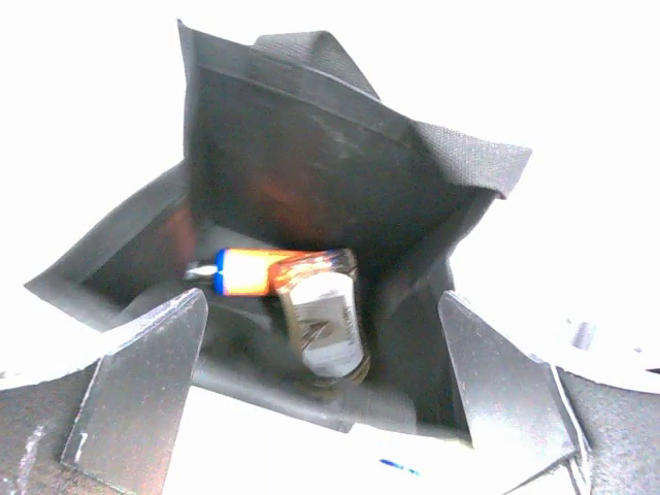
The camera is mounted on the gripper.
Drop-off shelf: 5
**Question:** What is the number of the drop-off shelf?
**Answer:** Shelf 5

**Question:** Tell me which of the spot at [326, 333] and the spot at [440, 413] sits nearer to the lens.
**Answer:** the spot at [440, 413]

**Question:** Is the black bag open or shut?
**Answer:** The black bag is open, so its inside can be seen.

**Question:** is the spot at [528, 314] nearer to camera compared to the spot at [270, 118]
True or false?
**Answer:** false

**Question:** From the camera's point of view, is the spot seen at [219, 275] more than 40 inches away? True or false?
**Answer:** false

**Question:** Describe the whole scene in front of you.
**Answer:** An open black bag with a woven strap sits on a bright white surface. Inside it are an orange tube-like item with a blue band and a bottle-like container with a pale label. Two gripper fingers show at the lower left and right of the view.

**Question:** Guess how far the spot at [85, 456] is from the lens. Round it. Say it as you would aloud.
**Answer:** three inches

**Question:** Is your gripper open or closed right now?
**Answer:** The gripper is open, with its two fingers spread well apart.

